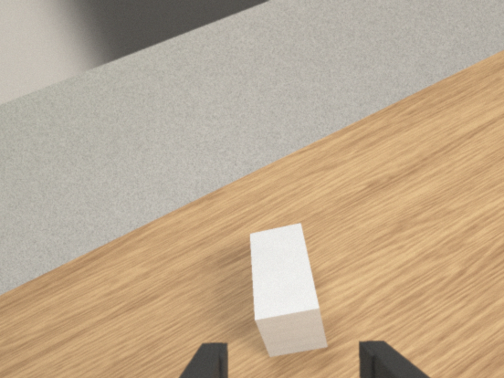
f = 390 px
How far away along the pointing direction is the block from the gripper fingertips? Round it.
Approx. 5 inches.
